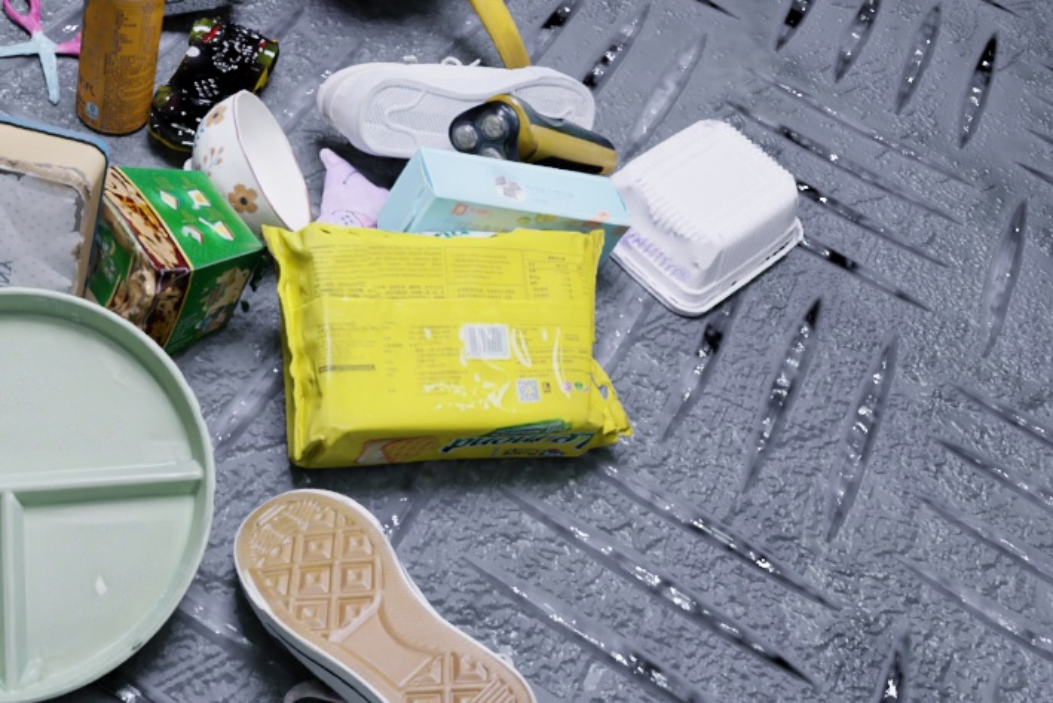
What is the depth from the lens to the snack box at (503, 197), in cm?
99.0
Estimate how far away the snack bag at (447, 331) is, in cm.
89.6
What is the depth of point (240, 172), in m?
0.94
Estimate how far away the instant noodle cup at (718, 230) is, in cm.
108.7
